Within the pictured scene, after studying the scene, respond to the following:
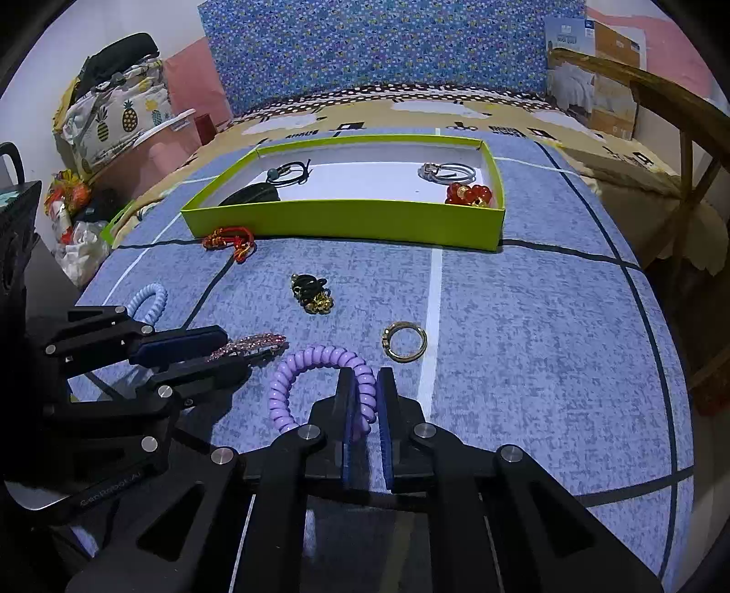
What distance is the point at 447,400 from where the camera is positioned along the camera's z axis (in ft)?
0.384

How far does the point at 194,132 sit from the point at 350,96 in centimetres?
73.2

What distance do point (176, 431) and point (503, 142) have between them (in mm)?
462

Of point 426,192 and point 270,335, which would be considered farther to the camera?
point 426,192

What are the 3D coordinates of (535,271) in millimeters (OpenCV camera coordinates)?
(112, -22, 156)

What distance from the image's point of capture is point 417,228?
17.6cm

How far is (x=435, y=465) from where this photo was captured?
2.57 inches

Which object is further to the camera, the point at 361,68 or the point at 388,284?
the point at 361,68

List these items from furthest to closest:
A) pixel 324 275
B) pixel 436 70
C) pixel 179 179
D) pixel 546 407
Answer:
pixel 436 70 > pixel 179 179 > pixel 324 275 > pixel 546 407

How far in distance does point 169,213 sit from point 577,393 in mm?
458

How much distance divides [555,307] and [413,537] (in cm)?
14.1

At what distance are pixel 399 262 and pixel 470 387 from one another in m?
0.091

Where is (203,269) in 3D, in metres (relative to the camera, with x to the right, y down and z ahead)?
(-0.131, -0.030, 0.203)

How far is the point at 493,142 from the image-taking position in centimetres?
30.9

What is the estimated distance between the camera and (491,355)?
12.7cm

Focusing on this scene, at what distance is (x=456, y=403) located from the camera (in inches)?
4.54

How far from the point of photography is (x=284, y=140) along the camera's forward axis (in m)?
0.412

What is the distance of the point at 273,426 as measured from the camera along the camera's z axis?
0.118 meters

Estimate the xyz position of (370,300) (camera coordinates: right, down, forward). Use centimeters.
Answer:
(0.4, -0.3, 16.0)

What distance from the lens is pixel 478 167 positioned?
25.4 centimetres

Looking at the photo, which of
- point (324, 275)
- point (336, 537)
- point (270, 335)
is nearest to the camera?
point (336, 537)

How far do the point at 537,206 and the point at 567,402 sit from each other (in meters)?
0.176

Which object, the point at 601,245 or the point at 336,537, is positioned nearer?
the point at 336,537
